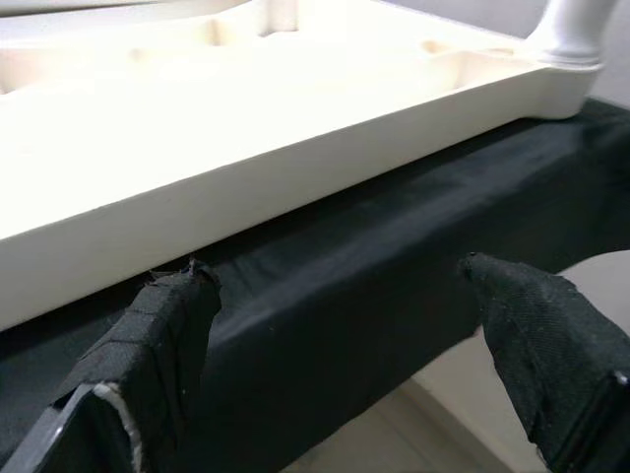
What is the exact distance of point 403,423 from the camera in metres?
0.870

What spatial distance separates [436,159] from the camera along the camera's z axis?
24.2 cm

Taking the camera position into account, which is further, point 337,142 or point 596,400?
point 337,142

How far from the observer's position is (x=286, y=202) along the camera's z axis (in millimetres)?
191

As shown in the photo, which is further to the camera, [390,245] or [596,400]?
[390,245]

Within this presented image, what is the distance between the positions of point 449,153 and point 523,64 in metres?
0.094

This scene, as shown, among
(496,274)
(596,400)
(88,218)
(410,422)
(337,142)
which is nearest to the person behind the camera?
(596,400)

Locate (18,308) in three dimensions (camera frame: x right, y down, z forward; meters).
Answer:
(-0.105, 0.026, 0.139)

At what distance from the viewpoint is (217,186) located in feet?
0.526

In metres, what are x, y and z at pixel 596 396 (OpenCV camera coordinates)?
(0.043, 0.025, 0.060)

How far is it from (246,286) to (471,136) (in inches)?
6.75

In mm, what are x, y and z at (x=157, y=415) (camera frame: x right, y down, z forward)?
(-28, 32, 71)

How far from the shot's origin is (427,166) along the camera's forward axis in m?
0.237

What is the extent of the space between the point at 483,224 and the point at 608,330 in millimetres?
151

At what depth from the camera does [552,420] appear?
0.226 ft

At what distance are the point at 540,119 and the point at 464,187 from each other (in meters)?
0.116

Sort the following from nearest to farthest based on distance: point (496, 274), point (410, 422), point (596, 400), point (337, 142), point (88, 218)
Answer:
point (596, 400), point (496, 274), point (88, 218), point (337, 142), point (410, 422)

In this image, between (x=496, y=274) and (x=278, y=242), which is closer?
(x=496, y=274)

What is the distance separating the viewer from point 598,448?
0.203 feet

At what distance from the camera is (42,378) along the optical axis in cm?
13.6

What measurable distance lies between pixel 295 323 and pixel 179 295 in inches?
3.43

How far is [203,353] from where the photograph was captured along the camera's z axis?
3.64 inches

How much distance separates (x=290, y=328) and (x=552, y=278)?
0.343 ft
